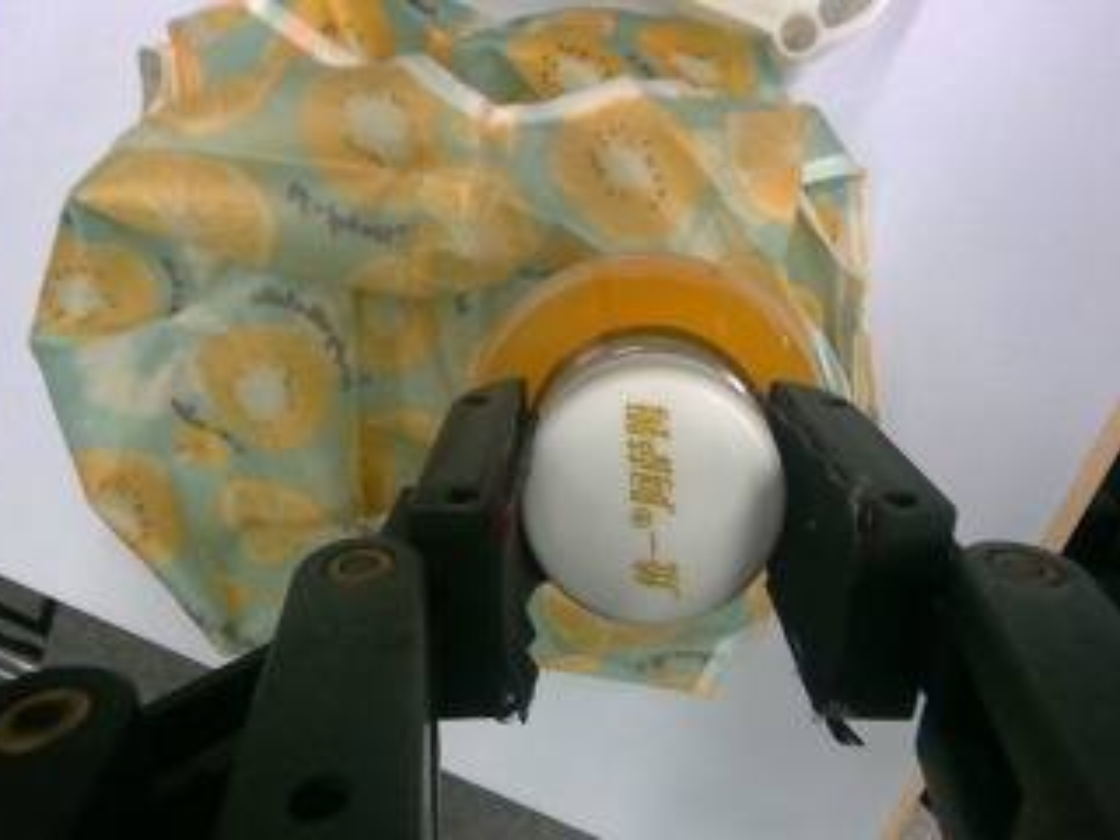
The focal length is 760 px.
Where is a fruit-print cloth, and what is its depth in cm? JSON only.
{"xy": [390, 155], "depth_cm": 23.1}
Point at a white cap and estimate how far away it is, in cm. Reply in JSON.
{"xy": [652, 502], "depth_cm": 9.1}
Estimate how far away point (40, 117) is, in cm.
32.2
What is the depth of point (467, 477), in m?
0.08
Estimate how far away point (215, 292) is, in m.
0.25
